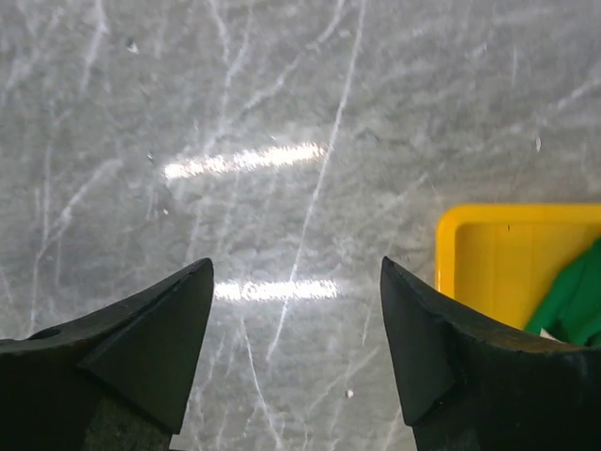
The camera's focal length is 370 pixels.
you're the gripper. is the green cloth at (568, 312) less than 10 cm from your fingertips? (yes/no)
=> no
